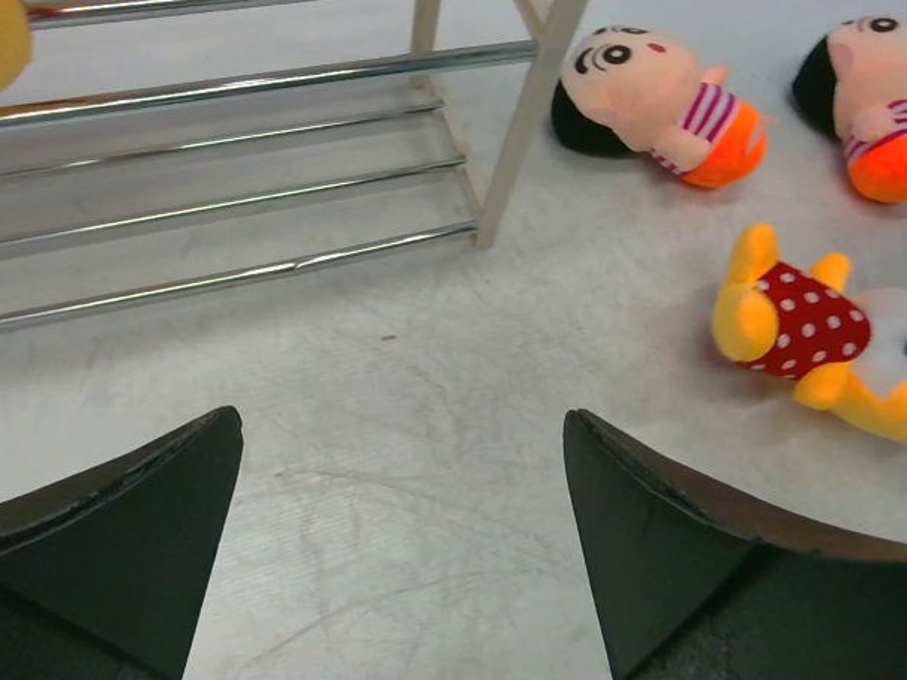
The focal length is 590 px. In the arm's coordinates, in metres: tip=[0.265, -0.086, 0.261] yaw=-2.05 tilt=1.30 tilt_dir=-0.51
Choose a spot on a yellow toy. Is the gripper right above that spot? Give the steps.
Yellow toy: at (789, 324)
Where the gripper would land: (373, 535)
Error right in the image ~ 0.255 m
Error up in the image ~ 0.125 m
Image right, in the arm's axes = (cos(yaw), sin(yaw)) = (cos(-2.05), sin(-2.05)) = (-0.461, -0.887)
Image up, in the arm's axes = (-sin(yaw), cos(yaw)) = (0.887, -0.461)
Move = error right * image right + error up * image up = 0.255 * (-0.461, -0.887) + 0.125 * (0.887, -0.461) = (-0.007, -0.284) m
Goal = tip + move = (0.265, -0.086) + (-0.007, -0.284) = (0.258, -0.370) m
Length of the move = sqrt((-0.007)**2 + (-0.284)**2) = 0.284 m
Lined up (within 0.02 m)? 0.284 >= 0.02, so no
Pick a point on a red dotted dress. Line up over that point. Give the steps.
Red dotted dress: at (822, 327)
Where the gripper would land: (373, 535)
Error right in the image ~ 0.277 m
Error up in the image ~ 0.124 m
Image right, in the arm's axes = (cos(yaw), sin(yaw)) = (cos(-2.05), sin(-2.05)) = (-0.461, -0.887)
Image up, in the arm's axes = (-sin(yaw), cos(yaw)) = (0.887, -0.461)
Move = error right * image right + error up * image up = 0.277 * (-0.461, -0.887) + 0.124 * (0.887, -0.461) = (-0.018, -0.303) m
Goal = tip + move = (0.265, -0.086) + (-0.018, -0.303) = (0.247, -0.389) m
Length of the move = sqrt((-0.018)**2 + (-0.303)**2) = 0.304 m
Already lined up (within 0.02 m)? 0.304 >= 0.02, so no
